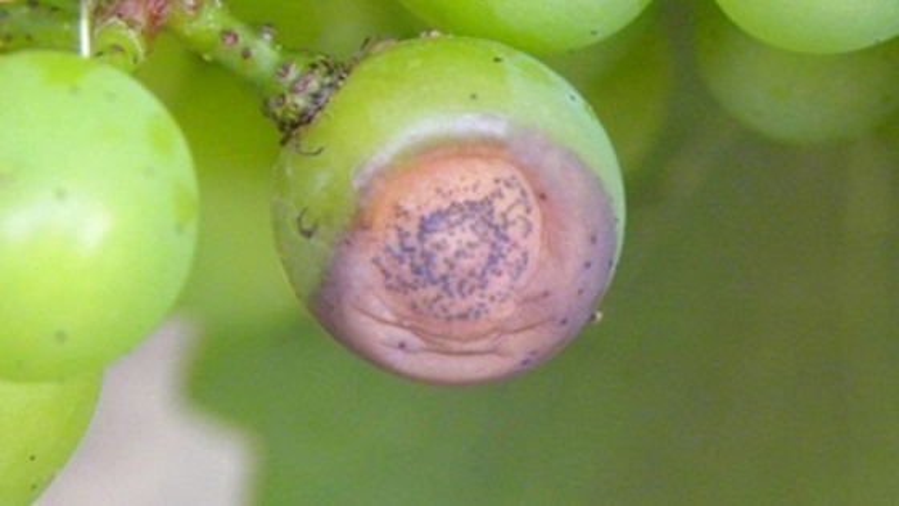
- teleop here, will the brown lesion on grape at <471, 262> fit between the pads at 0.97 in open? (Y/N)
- Y.
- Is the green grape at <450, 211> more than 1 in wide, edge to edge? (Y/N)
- N.
